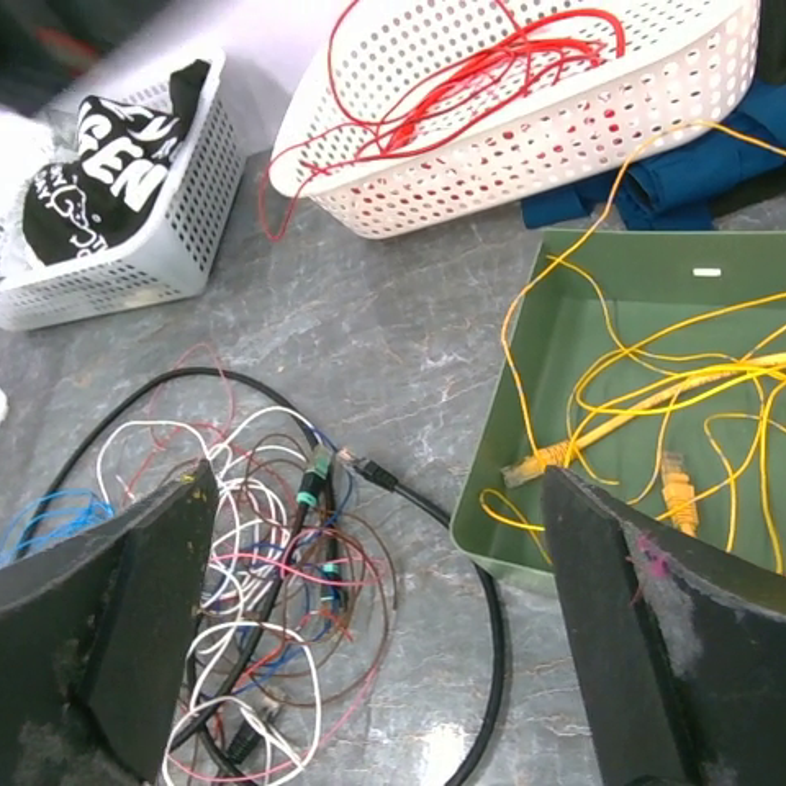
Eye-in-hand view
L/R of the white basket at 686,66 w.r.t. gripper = right
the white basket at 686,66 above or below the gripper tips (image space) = above
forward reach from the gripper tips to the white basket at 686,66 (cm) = 26.5
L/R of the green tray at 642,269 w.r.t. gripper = right
